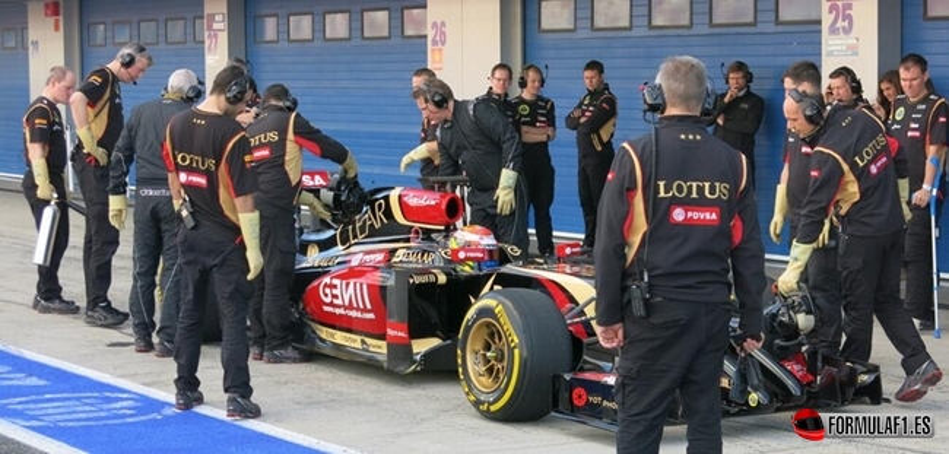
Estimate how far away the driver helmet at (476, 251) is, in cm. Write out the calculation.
Opposite edges: (448, 248), (499, 248)
True size ≈ 29.8 cm
Size in pixels = 499 − 448 = 51 px
Focal length ≈ 1660 px
Distance from the camera = focal length × true size / size in pixels = 1660 × 29.8 / 51 = 970.0 cm
